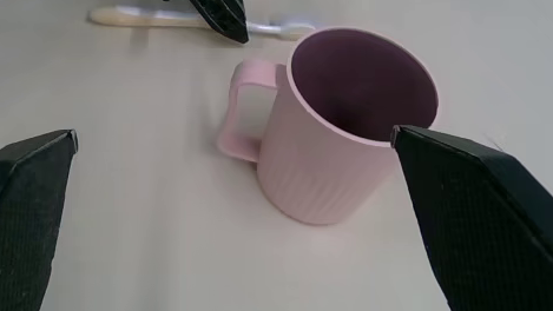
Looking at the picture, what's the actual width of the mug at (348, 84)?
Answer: 0.077 meters.
